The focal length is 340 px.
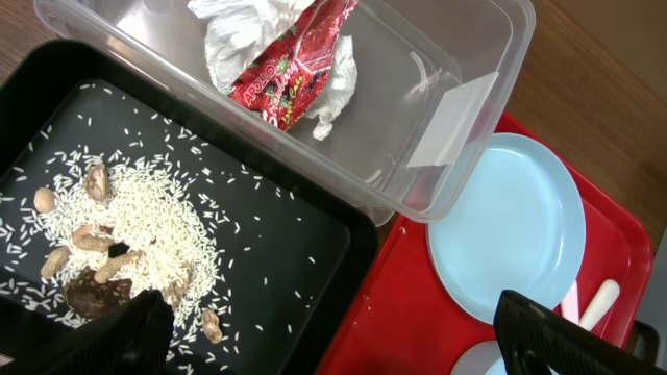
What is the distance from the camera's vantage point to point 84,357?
6.4 cm

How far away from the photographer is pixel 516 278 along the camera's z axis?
0.343 metres

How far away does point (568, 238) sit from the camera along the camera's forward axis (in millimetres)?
352

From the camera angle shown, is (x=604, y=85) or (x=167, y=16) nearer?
(x=167, y=16)

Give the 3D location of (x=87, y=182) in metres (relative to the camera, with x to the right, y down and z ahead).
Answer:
(-0.181, -0.004, 0.245)

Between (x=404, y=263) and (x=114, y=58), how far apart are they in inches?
10.94

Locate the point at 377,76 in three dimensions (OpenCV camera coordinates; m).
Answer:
(0.041, -0.105, 0.316)

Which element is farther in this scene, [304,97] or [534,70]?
[534,70]

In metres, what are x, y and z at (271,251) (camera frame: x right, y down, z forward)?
(-0.052, 0.052, 0.281)

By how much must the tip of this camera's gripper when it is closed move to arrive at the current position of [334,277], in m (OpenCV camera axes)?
(0.001, 0.043, 0.197)

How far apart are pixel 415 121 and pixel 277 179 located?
142 mm

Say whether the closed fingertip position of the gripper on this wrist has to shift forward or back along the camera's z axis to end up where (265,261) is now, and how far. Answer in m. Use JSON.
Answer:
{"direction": "forward", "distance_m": 0.184}

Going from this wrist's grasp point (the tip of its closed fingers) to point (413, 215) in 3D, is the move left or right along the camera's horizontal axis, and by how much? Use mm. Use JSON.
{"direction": "right", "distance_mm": 50}

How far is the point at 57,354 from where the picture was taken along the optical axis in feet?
0.199

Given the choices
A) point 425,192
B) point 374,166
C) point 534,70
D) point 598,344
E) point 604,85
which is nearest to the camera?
point 598,344

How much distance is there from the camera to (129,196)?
25.2cm

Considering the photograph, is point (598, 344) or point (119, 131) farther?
point (119, 131)

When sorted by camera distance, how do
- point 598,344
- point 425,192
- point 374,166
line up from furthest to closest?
point 374,166 > point 425,192 > point 598,344

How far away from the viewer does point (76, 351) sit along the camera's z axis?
0.062 metres

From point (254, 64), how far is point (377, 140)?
126 millimetres

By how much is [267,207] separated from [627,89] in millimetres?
460

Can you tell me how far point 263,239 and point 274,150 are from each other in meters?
0.074

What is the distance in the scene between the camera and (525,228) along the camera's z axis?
13.80 inches

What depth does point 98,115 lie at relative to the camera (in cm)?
25.2

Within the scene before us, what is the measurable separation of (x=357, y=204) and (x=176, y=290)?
0.525 feet

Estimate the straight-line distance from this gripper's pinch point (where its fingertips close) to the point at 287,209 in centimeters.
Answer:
19.6

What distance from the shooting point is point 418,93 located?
1.070 ft
